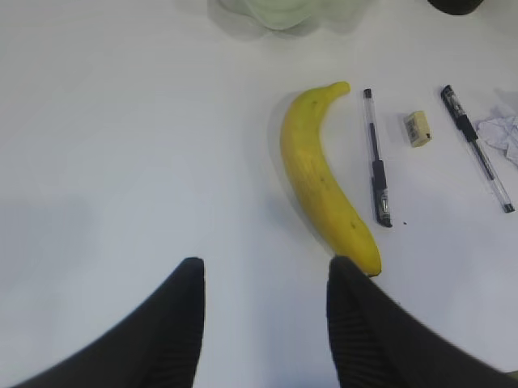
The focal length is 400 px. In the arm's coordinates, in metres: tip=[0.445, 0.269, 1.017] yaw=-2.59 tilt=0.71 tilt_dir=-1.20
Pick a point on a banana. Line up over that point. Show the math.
Banana: pixel (326, 205)
Where the gripper would land: (220, 307)
Gap right in the picture ~ 0.087 m
Gap up in the picture ~ 0.085 m
Picture right, in the arm's axes = (cos(yaw), sin(yaw)) = (cos(-2.59), sin(-2.59)) = (-0.852, -0.524)
Picture up, in the arm's axes = (-sin(yaw), cos(yaw)) = (0.524, -0.852)
Move = gap right * picture right + gap up * picture up = 0.087 * (-0.852, -0.524) + 0.085 * (0.524, -0.852) = (-0.030, -0.118) m
Goal = tip + move = (0.445, 0.269) + (-0.030, -0.118) = (0.415, 0.151) m
Length of the move = sqrt((-0.030)**2 + (-0.118)**2) = 0.122 m
Lined up to begin with (within 0.02 m)? 0.122 >= 0.02, so no
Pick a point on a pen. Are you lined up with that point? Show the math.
Pen: pixel (448, 96)
Where the gripper would land: (220, 307)
Gap right in the picture ~ 0.241 m
Gap up in the picture ~ 0.224 m
Picture right, in the arm's axes = (cos(yaw), sin(yaw)) = (cos(-2.59), sin(-2.59)) = (-0.852, -0.524)
Picture up, in the arm's axes = (-sin(yaw), cos(yaw)) = (0.524, -0.852)
Move = gap right * picture right + gap up * picture up = 0.241 * (-0.852, -0.524) + 0.224 * (0.524, -0.852) = (-0.088, -0.317) m
Goal = tip + move = (0.445, 0.269) + (-0.088, -0.317) = (0.357, -0.048) m
Length of the move = sqrt((-0.088)**2 + (-0.317)**2) = 0.329 m
Lined up (within 0.02 m)? 0.329 >= 0.02, so no
